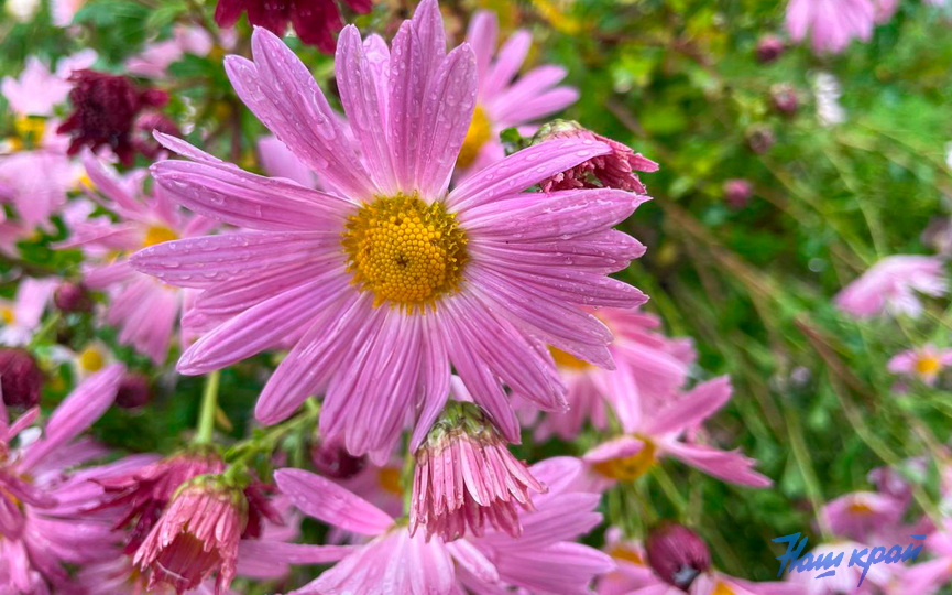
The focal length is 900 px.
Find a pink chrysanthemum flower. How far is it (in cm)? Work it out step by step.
Position in the image: (113, 248)
Endpoints: (98, 160), (153, 360)
Size in the image = √((153 − 98)² + (360 − 160)²) = 207 px
Real size ≈ 4.5 cm
Depth = focal length × real size / size in the image = 900 × 4.5 / 207 = 19.6 cm
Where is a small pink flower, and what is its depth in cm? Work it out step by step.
Position in the image: (668, 437)
Endpoints: (582, 457), (752, 460)
Size in the image = √((752 − 582)² + (460 − 457)²) = 170 px
Real size ≈ 3.4 cm
Depth = focal length × real size / size in the image = 900 × 3.4 / 170 = 18.0 cm
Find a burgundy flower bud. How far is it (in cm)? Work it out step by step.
Position in the image: (597, 165)
Endpoints: (533, 141), (657, 170)
Size in the image = √((657 − 533)² + (170 − 141)²) = 127 px
Real size ≈ 1.8 cm
Depth = focal length × real size / size in the image = 900 × 1.8 / 127 = 12.8 cm
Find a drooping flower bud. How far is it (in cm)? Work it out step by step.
Position in the image: (468, 477)
Endpoints: (453, 401), (479, 534)
Size in the image = √((479 − 453)² + (534 − 401)²) = 136 px
Real size ≈ 2.0 cm
Depth = focal length × real size / size in the image = 900 × 2.0 / 136 = 13.2 cm
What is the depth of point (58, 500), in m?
0.159
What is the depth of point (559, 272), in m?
0.131
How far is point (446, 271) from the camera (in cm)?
15.1
